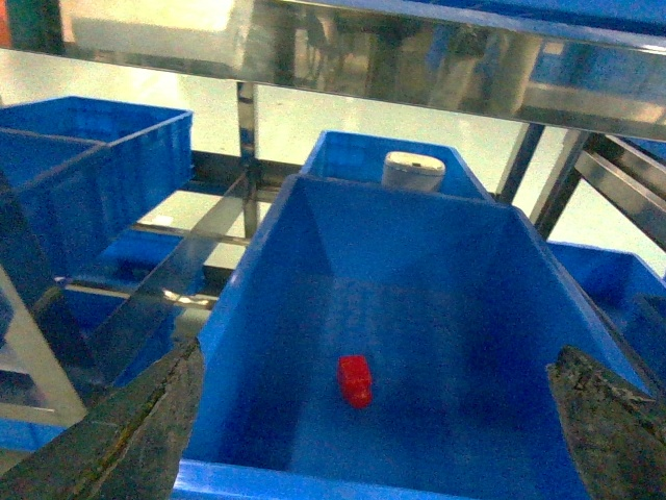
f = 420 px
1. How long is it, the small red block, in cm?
6.0 centimeters
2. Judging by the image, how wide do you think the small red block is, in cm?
3.9 centimeters
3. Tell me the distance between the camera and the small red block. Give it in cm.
47.8 centimeters
